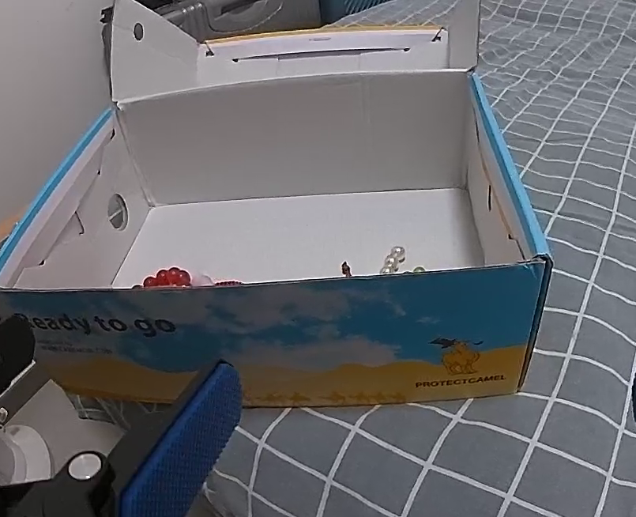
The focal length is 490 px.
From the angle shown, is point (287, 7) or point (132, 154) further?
point (287, 7)

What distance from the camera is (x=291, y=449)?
28.5 centimetres

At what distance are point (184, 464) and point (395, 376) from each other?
19.7 cm

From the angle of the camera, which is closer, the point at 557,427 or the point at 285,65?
the point at 557,427

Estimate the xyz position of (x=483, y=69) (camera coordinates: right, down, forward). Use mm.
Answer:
(255, -303, 704)

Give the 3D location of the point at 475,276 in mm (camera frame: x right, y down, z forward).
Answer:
(70, 8, 211)

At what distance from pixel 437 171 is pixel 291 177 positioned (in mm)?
137

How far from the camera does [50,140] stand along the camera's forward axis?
3.043 ft

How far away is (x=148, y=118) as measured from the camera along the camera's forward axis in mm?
427

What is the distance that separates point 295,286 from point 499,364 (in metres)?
0.13

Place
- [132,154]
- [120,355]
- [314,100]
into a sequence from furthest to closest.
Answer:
[132,154]
[314,100]
[120,355]

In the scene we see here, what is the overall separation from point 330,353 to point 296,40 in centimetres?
48.2

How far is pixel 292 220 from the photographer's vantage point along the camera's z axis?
442 millimetres

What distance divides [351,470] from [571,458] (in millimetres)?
127

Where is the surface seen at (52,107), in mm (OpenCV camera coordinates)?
(-590, -300, 901)

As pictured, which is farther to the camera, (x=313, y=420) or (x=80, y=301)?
(x=313, y=420)

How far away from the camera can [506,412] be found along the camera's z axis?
0.874 feet

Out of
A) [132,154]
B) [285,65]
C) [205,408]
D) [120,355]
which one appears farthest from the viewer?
[285,65]

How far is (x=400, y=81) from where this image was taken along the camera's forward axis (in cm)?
38.0

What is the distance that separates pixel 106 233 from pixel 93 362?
152mm

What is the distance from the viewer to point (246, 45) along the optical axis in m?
0.61

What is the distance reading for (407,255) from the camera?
0.39 m

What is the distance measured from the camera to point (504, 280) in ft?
0.69
